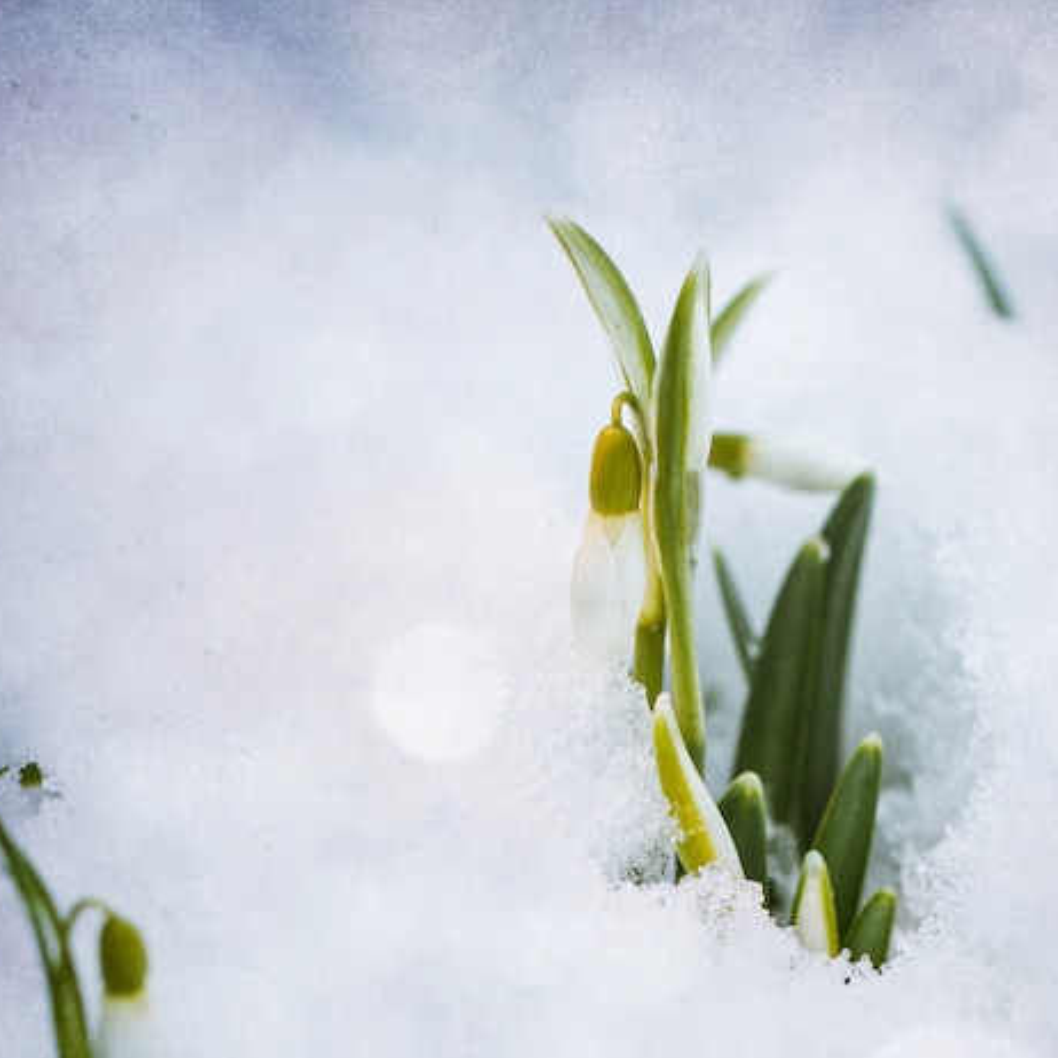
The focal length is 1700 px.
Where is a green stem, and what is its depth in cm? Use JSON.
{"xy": [60, 990], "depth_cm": 18.6}
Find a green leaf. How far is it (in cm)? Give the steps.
Pixel: (683, 484)
Opposite edges: (697, 763), (701, 255)
Span in pixels = √((701 - 697)² + (763 - 255)²) = 508 px
Physical span ≈ 5.1 cm
Depth = focal length × physical span / span in pixels = 1700 × 5.1 / 508 = 17.1 cm
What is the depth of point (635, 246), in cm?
19.3
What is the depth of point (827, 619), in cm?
19.3
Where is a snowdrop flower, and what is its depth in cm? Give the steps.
Pixel: (610, 550)
Opposite edges: (603, 662), (619, 424)
Span in pixels = √((619 - 603)² + (662 - 424)²) = 239 px
Physical span ≈ 2.5 cm
Depth = focal length × physical span / span in pixels = 1700 × 2.5 / 239 = 17.8 cm
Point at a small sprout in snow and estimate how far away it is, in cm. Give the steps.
Pixel: (786, 644)
Opposite edges: (573, 225), (827, 953)
Span in pixels = √((827 - 573)² + (953 - 225)²) = 771 px
Physical span ≈ 8.3 cm
Depth = focal length × physical span / span in pixels = 1700 × 8.3 / 771 = 18.3 cm
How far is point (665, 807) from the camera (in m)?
0.182
